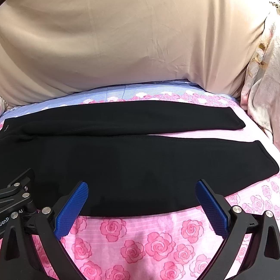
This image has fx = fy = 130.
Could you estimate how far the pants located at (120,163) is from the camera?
~217 mm
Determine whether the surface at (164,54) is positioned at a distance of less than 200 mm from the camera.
No
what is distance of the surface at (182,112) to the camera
~341 mm
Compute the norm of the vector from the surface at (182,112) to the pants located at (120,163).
~223 mm
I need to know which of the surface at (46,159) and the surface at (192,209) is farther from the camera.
The surface at (46,159)
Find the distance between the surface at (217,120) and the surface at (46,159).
~424 mm
